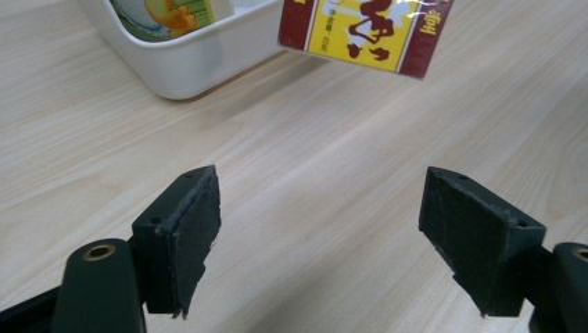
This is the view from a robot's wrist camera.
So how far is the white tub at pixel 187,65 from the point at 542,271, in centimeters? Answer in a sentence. In the real scene, the white tub at pixel 187,65 and the point at 542,271 are separated by 18.2 centimeters, point to point.
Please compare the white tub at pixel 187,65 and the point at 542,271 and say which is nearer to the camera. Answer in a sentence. The nearer to the camera, of the white tub at pixel 187,65 and the point at 542,271, is the point at 542,271.
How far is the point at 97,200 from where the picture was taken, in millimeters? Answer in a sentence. The point at 97,200 is at a depth of 162 millimeters.
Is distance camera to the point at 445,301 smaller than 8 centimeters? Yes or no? No.
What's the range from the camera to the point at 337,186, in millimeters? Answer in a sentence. In this image, the depth of the point at 337,186 is roughly 176 millimeters.
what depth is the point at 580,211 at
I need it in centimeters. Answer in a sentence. The distance from the camera to the point at 580,211 is 17.5 centimeters.
